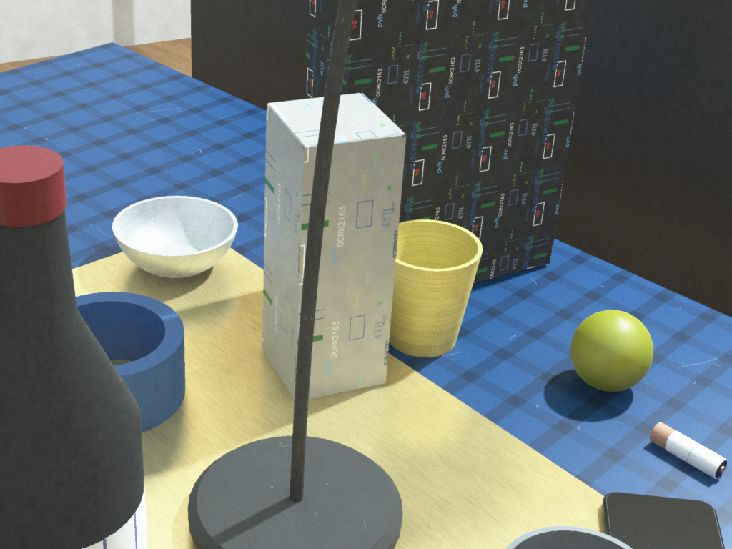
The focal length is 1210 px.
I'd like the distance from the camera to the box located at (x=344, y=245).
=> 76.2 cm.
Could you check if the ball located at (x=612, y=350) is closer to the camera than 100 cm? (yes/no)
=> Yes.
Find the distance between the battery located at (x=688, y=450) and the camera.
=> 77.7 cm.
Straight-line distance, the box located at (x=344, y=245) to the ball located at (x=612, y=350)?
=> 19.8 cm.
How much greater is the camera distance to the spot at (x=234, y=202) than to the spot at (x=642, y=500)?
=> 32.1 cm.
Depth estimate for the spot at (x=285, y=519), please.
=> 68.7 cm.
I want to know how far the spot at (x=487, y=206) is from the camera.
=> 92.4 cm.
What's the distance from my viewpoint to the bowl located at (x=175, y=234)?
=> 97.8 cm.
